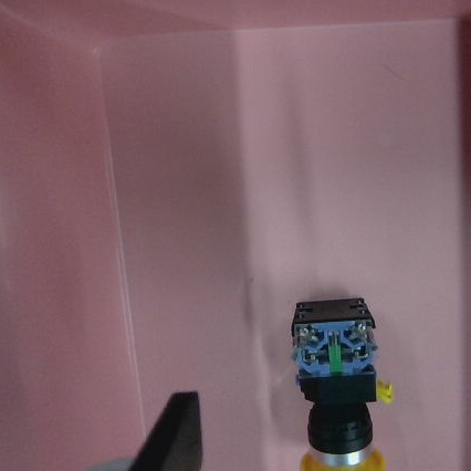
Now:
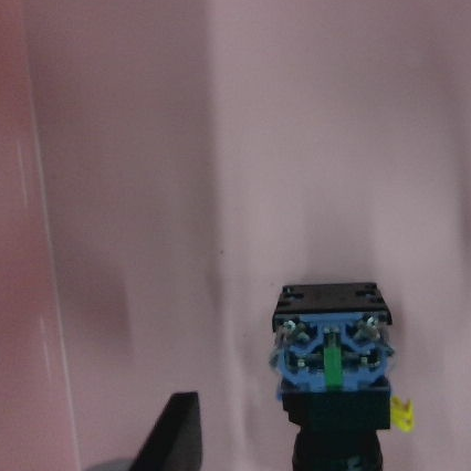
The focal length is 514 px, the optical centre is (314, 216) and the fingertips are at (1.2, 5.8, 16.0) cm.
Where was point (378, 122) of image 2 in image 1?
[362, 184]
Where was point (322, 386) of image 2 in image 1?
[328, 373]
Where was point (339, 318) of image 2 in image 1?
[339, 325]
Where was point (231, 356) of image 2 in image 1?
[259, 355]
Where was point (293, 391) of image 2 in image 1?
[308, 377]
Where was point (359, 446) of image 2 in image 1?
[355, 414]
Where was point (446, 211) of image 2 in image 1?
[412, 246]
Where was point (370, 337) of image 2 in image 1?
[360, 337]
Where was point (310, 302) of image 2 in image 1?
[317, 314]
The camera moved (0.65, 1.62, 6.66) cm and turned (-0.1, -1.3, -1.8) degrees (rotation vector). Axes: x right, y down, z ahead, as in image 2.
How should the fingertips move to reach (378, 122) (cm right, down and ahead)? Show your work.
Match in image 1: (362, 184)
Lens distortion: small
Without the rotation = (362, 184) rotated by (0.1, 1.3, 1.8) degrees = (375, 185)
Shift in y = 185 - 122 = 63 px
Pixels from centre = 185 - 216 = -31 px
Depth = (focal length · move down - pixels from centre · move ahead) / shift = (514 · 1.62 - (-31) · 6.66) / 63 = (832.68 - (-206.46)) / 63 = 1039.14 / 63 = 16.5 cm
Right of the camera = (x - centre x) · depth / focal length = (378 - 314) · 16.5 / 514 = 2.1 cm
Down from the camera = (y - centre y) · depth / focal length = (122 - 216) · 16.5 / 514 = -3.0 cm
Offset = (right, down, depth) - fingertips = (2.1, -3.0, 16.5) - (1.2, 5.8, 16.0) = (0.9, -8.8, 0.5) cm
Would closing now pinch that exact spot? no
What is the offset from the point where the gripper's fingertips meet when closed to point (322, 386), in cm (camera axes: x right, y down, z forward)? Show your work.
Match in image 1: (328, 373)
Lens distortion: small
Without the rotation = (328, 373) rotated by (0.1, 1.3, 1.8) degrees = (335, 373)
Shift in x = 335 - 322 = 13 px
Pixels from centre = 335 - 314 = 21 px
Depth = (focal length · move right - pixels from centre · move ahead) / shift = (514 · 0.65 - 21 · 6.66) / 13 = (334.1 - 139.86) / 13 = 194.24 / 13 = 14.9 cm
Right of the camera = (x - centre x) · depth / focal length = (322 - 314) · 14.9 / 514 = 0.2 cm
Down from the camera = (y - centre y) · depth / focal length = (386 - 216) · 14.9 / 514 = 4.9 cm
Offset = (right, down, depth) - fingertips = (0.2, 4.9, 14.9) - (1.2, 5.8, 16.0) = (-1.0, -0.9, -1.1) cm
Would closing now pinch that exact spot? yes
